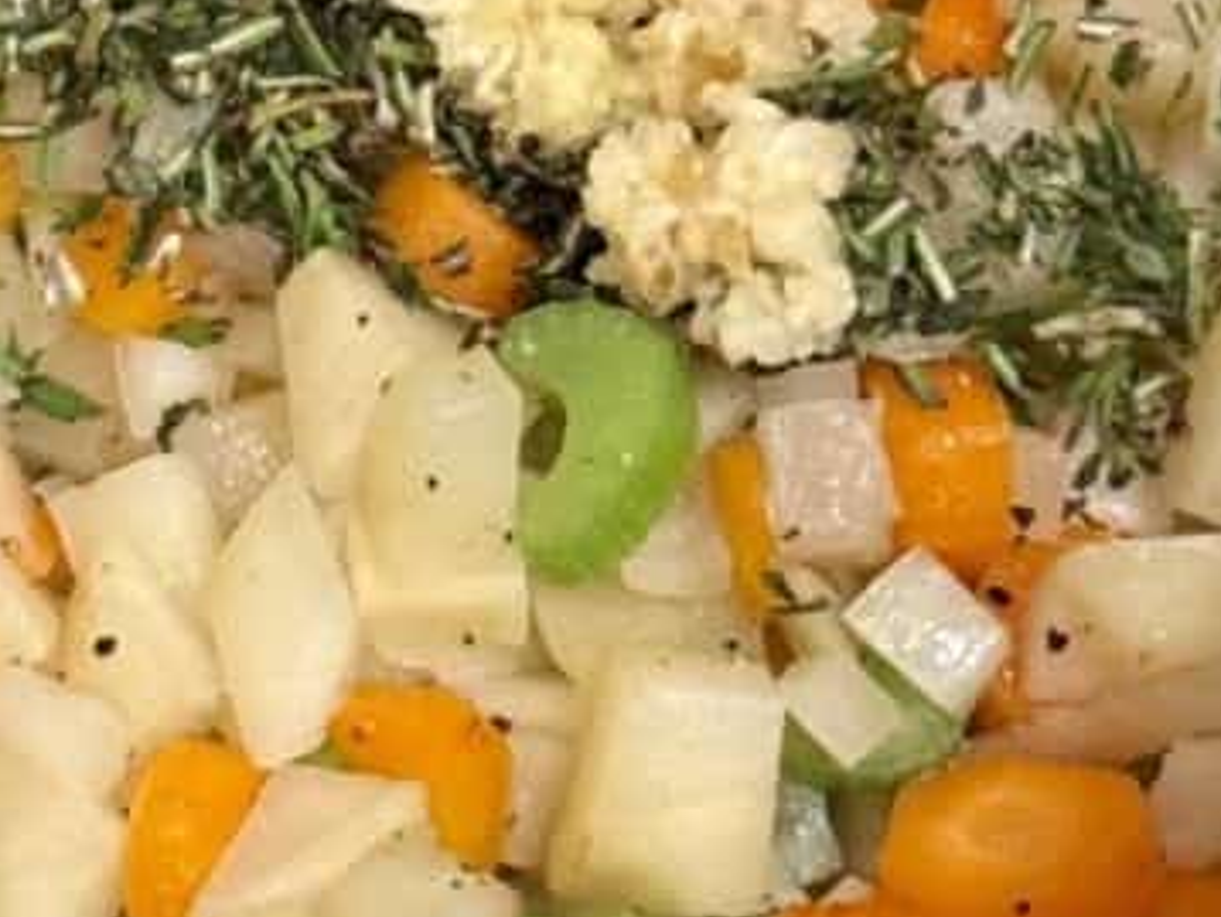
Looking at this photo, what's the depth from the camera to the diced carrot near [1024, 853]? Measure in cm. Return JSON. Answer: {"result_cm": 50}
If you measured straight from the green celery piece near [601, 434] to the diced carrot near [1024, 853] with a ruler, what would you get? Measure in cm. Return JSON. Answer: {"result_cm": 4}
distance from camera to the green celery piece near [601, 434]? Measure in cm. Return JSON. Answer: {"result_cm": 51}
